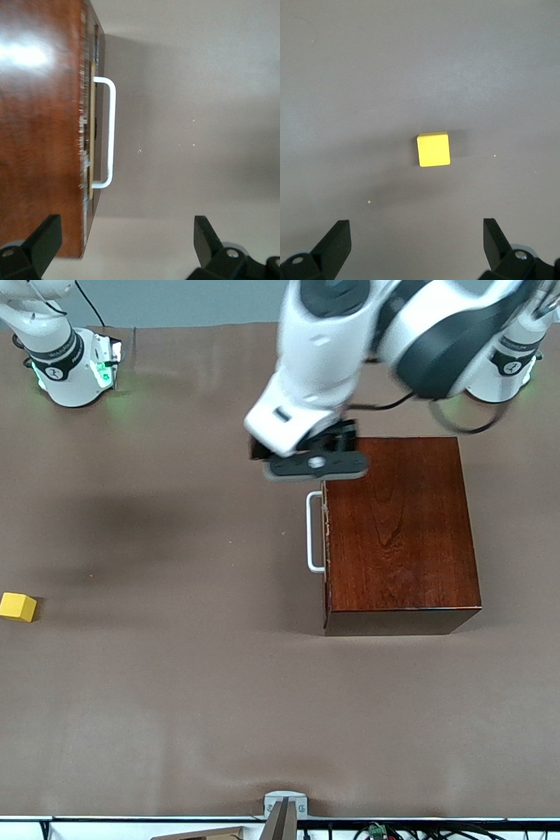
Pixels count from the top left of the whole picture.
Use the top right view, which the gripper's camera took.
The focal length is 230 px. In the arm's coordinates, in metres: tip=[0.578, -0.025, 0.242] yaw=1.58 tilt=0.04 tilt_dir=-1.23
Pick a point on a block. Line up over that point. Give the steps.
Block: pixel (434, 149)
Where the gripper would land: (428, 162)
Offset right in the image ≈ 0.010 m
Offset up in the image ≈ 0.021 m
Image right, in the arm's axes = (cos(yaw), sin(yaw)) = (cos(1.58), sin(1.58)) = (-0.009, 1.000)
Image up, in the arm's axes = (-sin(yaw), cos(yaw)) = (-1.000, -0.009)
Move = offset right × image right + offset up × image up = 0.010 × (-0.009, 1.000) + 0.021 × (-1.000, -0.009) = (-0.021, 0.010) m
New position = tip + move = (0.578, -0.025) + (-0.021, 0.010) = (0.557, -0.015) m
Length of the move = √((-0.021)² + 0.010²) = 0.023 m
Already lined up (within 0.02 m)? 0.023 ≥ 0.02, so no
